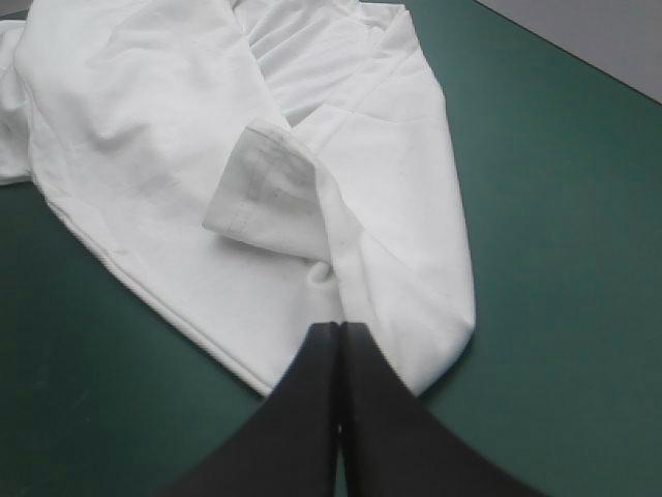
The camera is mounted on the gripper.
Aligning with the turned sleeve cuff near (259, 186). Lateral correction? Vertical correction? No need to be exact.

Left by 0.04 m; up by 0.00 m.

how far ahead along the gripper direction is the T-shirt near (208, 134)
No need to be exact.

0.20 m.

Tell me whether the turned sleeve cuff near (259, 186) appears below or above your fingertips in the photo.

Above.

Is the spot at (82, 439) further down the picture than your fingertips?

Yes.

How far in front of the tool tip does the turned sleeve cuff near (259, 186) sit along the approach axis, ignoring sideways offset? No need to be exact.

0.14 m.

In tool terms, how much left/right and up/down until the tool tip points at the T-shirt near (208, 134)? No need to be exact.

Left by 0.07 m; up by 0.02 m.

